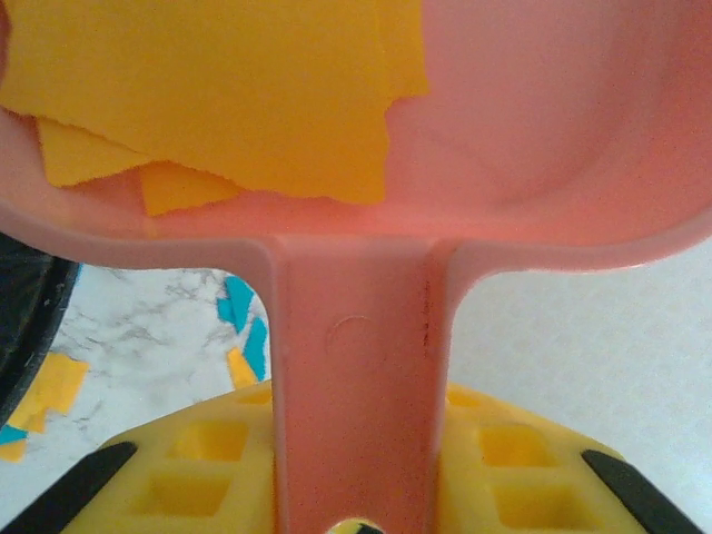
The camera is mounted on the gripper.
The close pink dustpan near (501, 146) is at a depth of 0.087 metres.
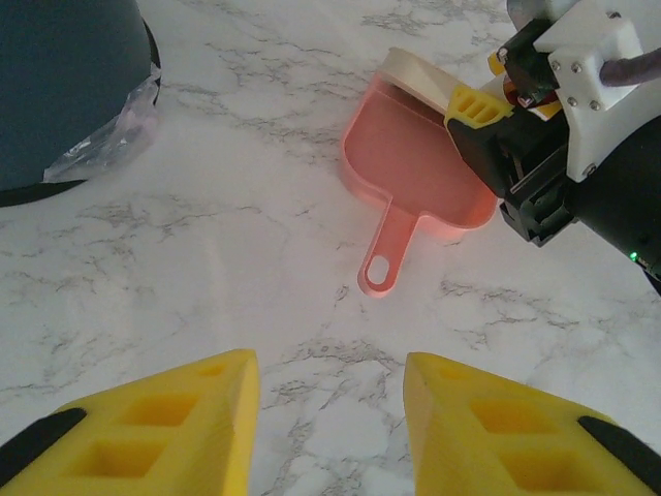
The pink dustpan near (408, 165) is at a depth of 0.355 metres.
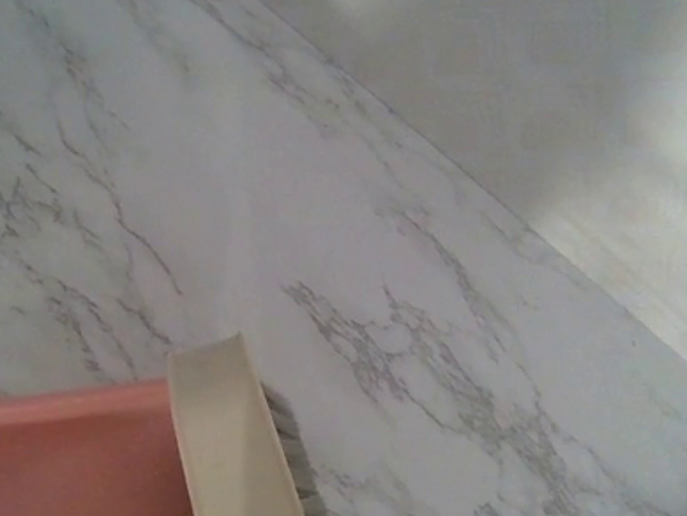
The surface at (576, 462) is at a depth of 0.334 metres.
